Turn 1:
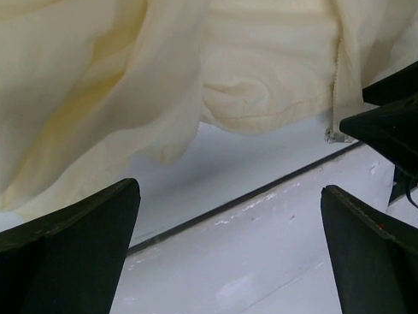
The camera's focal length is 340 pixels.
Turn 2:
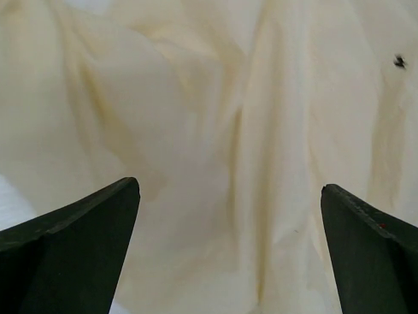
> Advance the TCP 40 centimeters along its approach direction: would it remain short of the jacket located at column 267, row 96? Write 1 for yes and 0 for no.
0
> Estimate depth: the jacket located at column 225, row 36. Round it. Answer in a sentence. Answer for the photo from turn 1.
I'd estimate 25 centimeters.
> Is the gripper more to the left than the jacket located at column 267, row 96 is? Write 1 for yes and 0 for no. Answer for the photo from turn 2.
1
